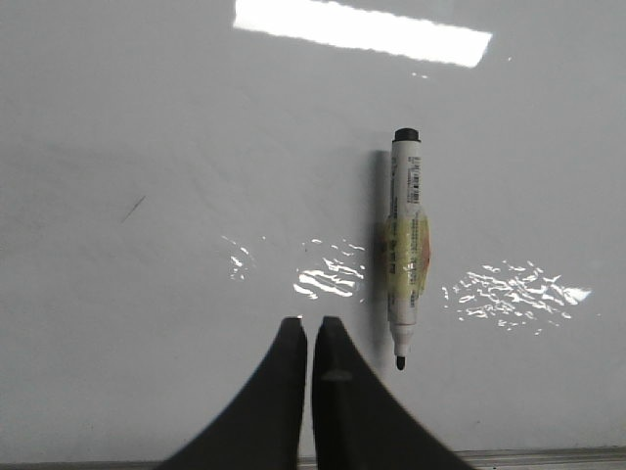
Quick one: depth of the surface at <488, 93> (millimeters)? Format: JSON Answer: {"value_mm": 298}
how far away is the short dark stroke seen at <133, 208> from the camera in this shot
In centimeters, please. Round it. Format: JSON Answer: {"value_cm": 25}
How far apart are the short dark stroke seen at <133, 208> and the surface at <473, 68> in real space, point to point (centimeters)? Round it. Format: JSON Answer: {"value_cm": 21}
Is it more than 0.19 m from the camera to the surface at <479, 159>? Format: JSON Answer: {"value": true}
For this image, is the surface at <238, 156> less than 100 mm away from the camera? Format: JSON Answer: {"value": false}
